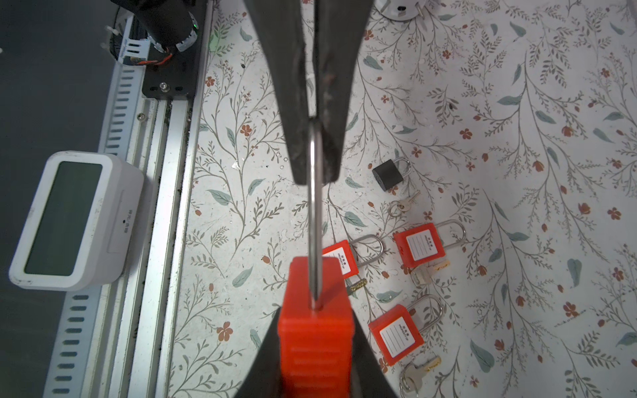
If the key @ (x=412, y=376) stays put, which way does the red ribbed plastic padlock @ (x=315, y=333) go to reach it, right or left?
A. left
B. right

B

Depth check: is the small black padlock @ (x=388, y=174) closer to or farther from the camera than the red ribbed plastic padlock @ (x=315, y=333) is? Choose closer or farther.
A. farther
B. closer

A

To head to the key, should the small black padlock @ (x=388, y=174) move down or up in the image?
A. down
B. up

A

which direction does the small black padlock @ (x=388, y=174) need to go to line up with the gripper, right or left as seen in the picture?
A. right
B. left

B

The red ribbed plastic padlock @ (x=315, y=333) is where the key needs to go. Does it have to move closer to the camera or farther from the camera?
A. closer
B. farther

A

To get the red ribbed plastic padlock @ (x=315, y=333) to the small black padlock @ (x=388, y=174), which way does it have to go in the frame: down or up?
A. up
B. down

A

